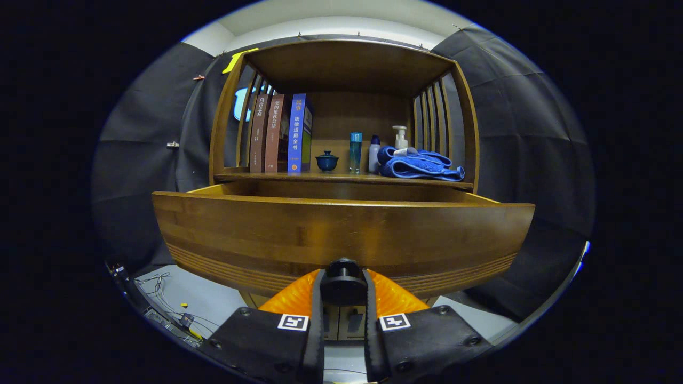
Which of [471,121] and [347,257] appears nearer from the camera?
[347,257]

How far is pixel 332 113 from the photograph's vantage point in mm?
570

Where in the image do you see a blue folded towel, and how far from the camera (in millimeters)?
(419, 165), 321 millimeters

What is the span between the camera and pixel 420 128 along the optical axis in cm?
55.1

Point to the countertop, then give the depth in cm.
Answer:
(277, 176), 27.6 cm

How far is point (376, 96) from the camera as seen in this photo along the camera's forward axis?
55.7 cm

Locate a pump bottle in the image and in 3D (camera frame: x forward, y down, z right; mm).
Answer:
(399,137), at (513, -228, 172)

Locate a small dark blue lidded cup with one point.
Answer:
(326, 159)

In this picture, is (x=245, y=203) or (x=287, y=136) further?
(x=287, y=136)

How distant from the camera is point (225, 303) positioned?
36.7 centimetres

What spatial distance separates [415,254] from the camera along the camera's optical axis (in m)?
0.141

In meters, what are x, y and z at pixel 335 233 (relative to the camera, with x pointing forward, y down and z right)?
(0.135, 0.031, -0.008)

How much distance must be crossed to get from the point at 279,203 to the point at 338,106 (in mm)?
591

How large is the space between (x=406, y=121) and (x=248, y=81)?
1048 millimetres

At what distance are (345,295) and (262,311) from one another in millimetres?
62

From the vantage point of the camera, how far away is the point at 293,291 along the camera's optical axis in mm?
97

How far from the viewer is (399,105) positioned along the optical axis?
565mm

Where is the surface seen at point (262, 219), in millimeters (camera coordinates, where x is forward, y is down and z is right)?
(131, 19, -69)

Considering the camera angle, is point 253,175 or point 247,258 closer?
point 247,258

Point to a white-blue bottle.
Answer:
[373,152]

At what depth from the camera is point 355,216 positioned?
0.433 ft

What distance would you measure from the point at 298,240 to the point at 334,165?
1.352 feet
